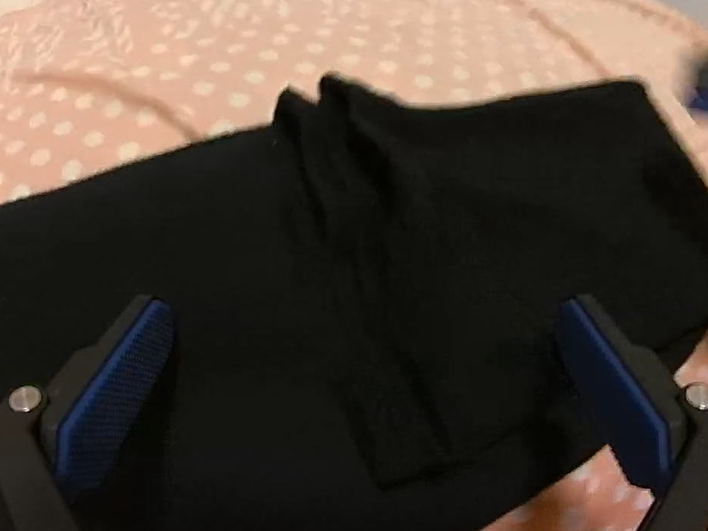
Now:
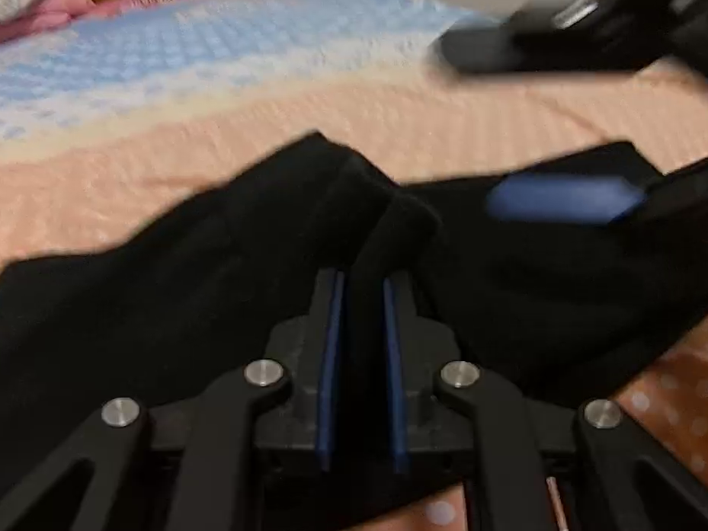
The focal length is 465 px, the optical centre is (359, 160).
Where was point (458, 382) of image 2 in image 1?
on the gripper
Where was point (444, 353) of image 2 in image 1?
on the gripper
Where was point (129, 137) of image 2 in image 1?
[18, 11]
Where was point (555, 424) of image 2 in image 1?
on the gripper
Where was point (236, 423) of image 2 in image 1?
on the gripper
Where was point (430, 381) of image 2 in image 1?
on the gripper
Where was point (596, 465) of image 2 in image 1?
on the gripper
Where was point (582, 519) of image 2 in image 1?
on the gripper
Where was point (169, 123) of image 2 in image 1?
out of view
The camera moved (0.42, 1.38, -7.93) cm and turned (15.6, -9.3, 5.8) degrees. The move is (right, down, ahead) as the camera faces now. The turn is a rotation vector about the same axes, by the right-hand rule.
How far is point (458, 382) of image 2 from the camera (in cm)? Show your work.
Match in image 1: it moves with the camera, so can't triangulate
Depth by eye ≈ 7.2 cm
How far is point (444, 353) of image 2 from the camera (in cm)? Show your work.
Match in image 1: it moves with the camera, so can't triangulate
Depth by eye ≈ 8.4 cm
